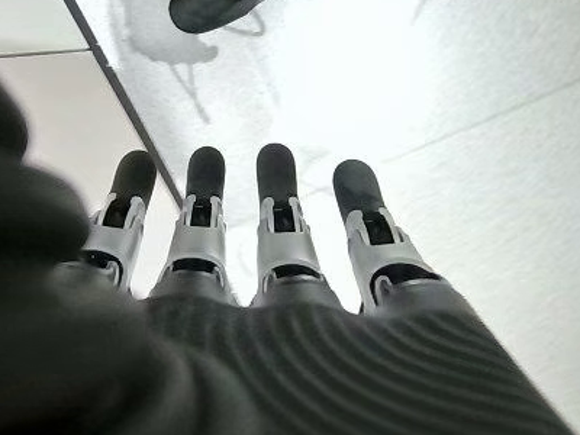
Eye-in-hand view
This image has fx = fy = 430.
If you measured from the camera, would the spot at [258, 12] or the spot at [473, 206] be closer?
=> spot at [258, 12]
Find the depth of the spot at [79, 41]. Give it in cm. Digits only.
=> 41.8
Which is closer: the spot at [566, 303], the spot at [65, 152]?
=> spot at [65, 152]
Compare the depth of the spot at [570, 44] and the spot at [563, 263]. Which is farther?
=> spot at [563, 263]
how far between the spot at [79, 41] and the spot at [563, 263]
Give it in cm. Digits only.
=> 65.7
